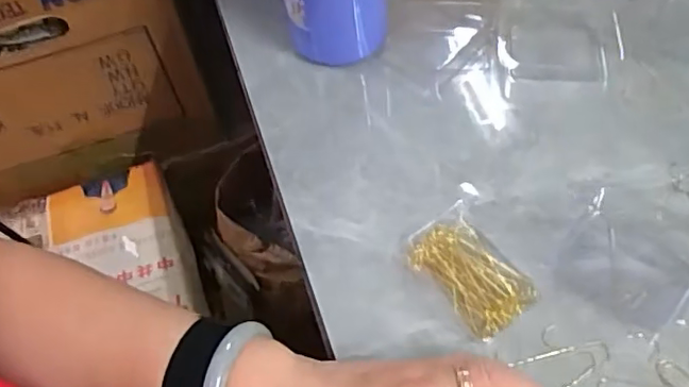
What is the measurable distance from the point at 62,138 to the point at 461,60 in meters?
0.547

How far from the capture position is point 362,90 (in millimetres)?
468

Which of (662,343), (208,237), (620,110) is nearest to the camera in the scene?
(662,343)

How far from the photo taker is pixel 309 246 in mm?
398

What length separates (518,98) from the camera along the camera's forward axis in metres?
0.453

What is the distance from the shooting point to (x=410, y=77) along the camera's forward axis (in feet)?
1.551

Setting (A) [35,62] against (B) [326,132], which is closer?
(B) [326,132]

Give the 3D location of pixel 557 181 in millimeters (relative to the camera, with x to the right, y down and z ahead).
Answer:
(142, -8, 410)

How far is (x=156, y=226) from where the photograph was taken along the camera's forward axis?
28.93 inches

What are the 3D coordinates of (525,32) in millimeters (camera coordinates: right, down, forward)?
(143, -127, 486)

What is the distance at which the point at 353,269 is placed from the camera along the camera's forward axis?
38.9cm

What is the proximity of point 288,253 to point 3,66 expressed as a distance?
37.3 centimetres

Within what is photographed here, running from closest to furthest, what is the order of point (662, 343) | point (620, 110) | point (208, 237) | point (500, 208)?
1. point (662, 343)
2. point (500, 208)
3. point (620, 110)
4. point (208, 237)

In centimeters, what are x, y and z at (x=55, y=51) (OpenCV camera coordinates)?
(-31.5, -15.5, 67.1)

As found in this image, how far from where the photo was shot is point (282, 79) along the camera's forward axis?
48.8 centimetres

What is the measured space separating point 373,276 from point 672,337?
0.568 feet

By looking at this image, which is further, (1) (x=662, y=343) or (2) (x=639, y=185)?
(2) (x=639, y=185)

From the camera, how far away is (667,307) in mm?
356

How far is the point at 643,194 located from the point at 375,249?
0.585ft

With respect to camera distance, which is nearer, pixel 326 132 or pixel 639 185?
pixel 639 185

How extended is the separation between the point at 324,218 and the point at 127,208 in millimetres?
435

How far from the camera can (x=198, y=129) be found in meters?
0.837

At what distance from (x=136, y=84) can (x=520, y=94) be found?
485 mm
